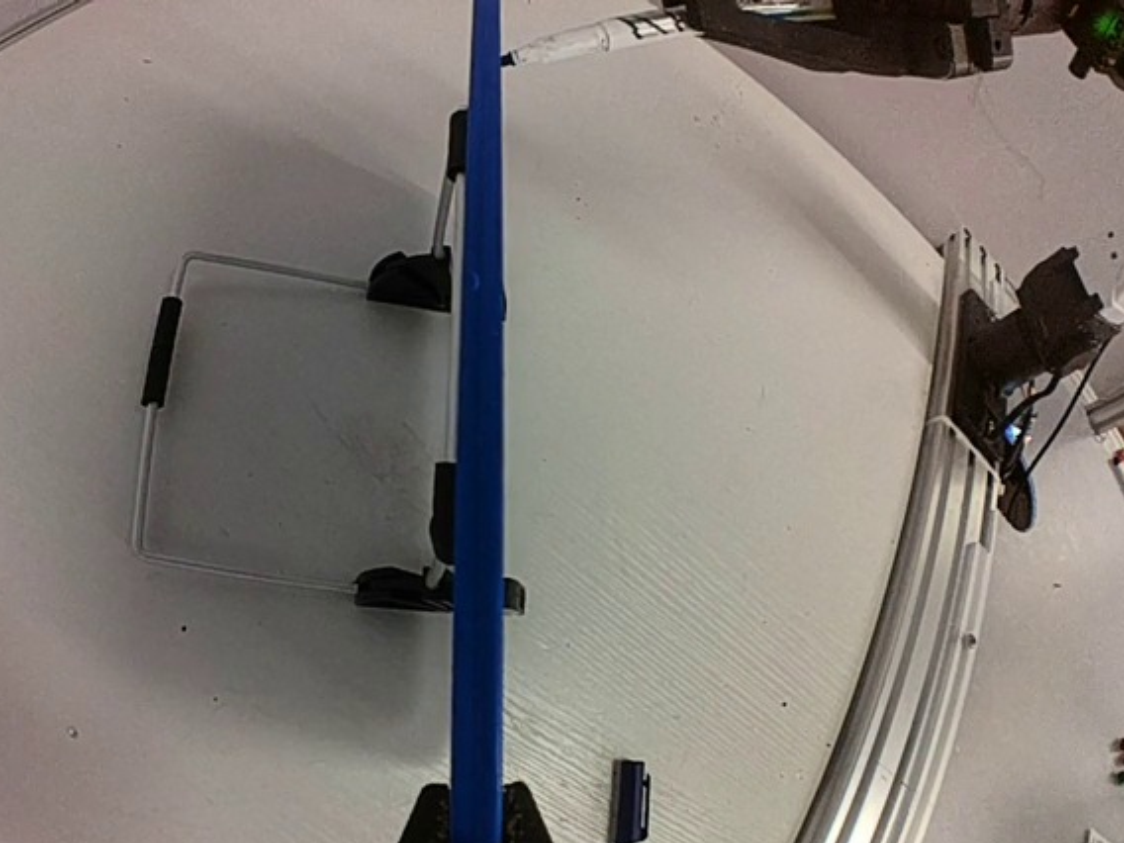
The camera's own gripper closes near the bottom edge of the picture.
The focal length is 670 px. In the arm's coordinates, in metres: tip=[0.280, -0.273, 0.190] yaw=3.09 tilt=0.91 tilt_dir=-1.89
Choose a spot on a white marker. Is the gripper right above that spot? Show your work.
White marker: at (624, 30)
Spot straight below the gripper: (338, 762)
Error right in the image ~ 0.038 m
Error up in the image ~ 0.194 m
Image right, in the arm's axes = (cos(yaw), sin(yaw)) = (cos(3.09), sin(3.09)) = (-0.999, 0.052)
Image up, in the arm's axes = (-sin(yaw), cos(yaw)) = (-0.052, -0.999)
Move = error right * image right + error up * image up = 0.038 * (-0.999, 0.052) + 0.194 * (-0.052, -0.999) = (-0.048, -0.192) m
New position = tip + move = (0.280, -0.273) + (-0.048, -0.192) = (0.232, -0.465) m
Distance to move = sqrt((-0.048)**2 + (-0.192)**2) = 0.198 m
Lined up (within 0.02 m)? 0.198 >= 0.02, so no
